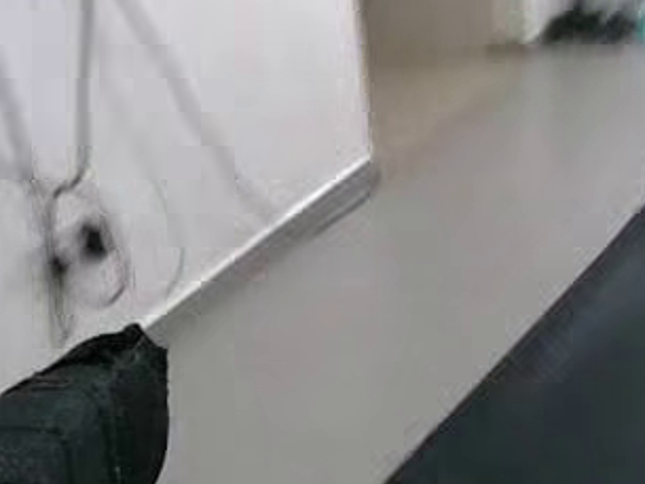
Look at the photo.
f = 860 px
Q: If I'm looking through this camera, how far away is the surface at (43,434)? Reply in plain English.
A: About 0.077 meters.
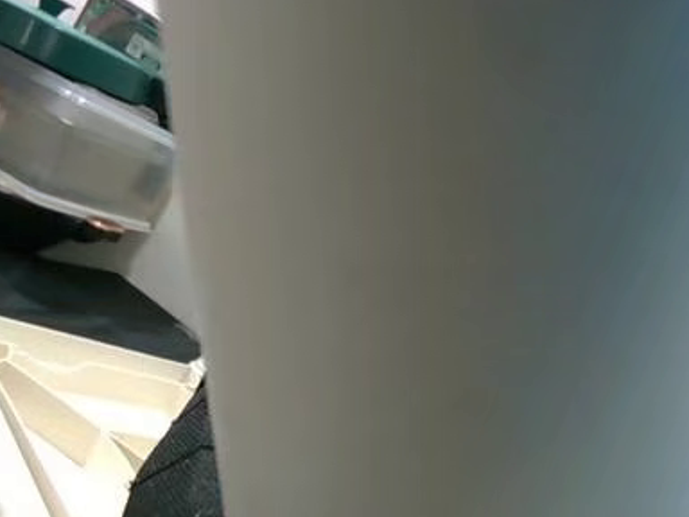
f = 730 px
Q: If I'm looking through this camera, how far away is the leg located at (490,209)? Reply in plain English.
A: About 0.049 meters.
